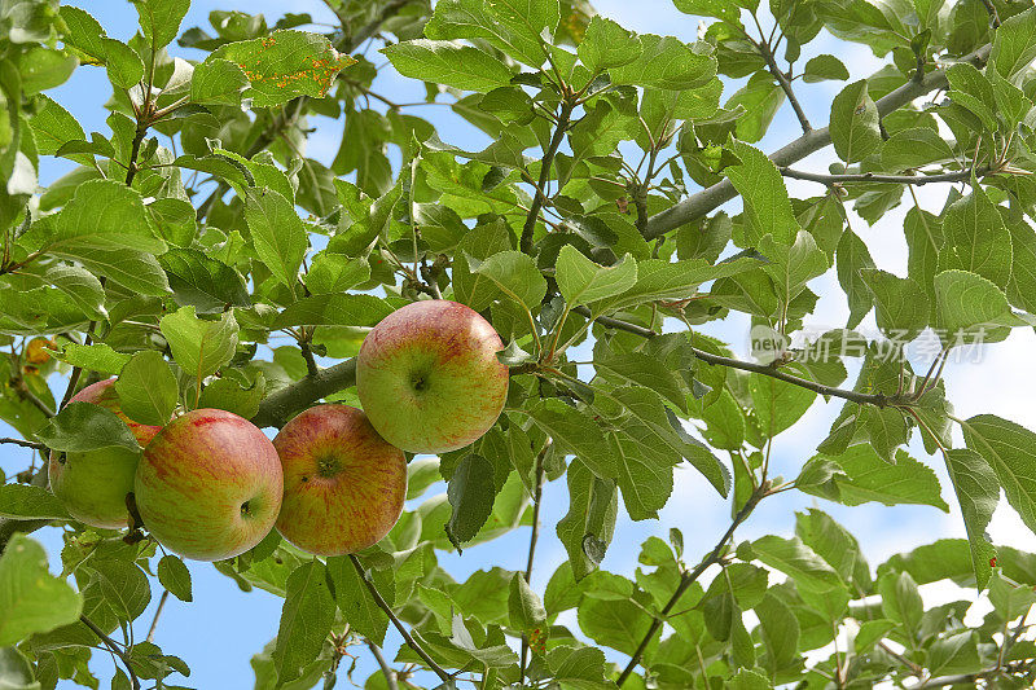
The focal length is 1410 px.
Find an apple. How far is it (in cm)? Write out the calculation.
Position in the image: (431, 377)
Edge pixels: (412, 452), (451, 302)
Apparent span = sqrt((451 - 412)**2 + (452 - 302)**2) = 155 px
True span ~ 6.7 cm
Distance from the camera = focal length * true span / apparent span = 1410 * 6.7 / 155 = 60.9 cm
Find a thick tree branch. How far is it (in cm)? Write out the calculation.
Position in the image: (797, 150)
Edge pixels: (644, 233), (991, 47)
Apparent span = sqrt((991 - 644)**2 + (233 - 47)**2) = 394 px
True span ~ 21.6 cm
Distance from the camera = focal length * true span / apparent span = 1410 * 21.6 / 394 = 77.3 cm
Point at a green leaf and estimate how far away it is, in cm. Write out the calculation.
Position in the image: (870, 479)
Edge pixels: (800, 473), (938, 486)
Apparent span = sqrt((938 - 800)**2 + (486 - 473)**2) = 139 px
True span ~ 8.0 cm
Distance from the camera = focal length * true span / apparent span = 1410 * 8.0 / 139 = 81.2 cm
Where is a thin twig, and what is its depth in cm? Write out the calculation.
Position in the image: (751, 367)
Edge pixels: (573, 310), (894, 403)
Apparent span = sqrt((894 - 573)**2 + (403 - 310)**2) = 334 px
True span ~ 15.5 cm
Distance from the camera = focal length * true span / apparent span = 1410 * 15.5 / 334 = 65.4 cm
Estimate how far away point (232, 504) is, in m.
0.586
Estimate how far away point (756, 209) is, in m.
0.643
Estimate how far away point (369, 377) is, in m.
0.605
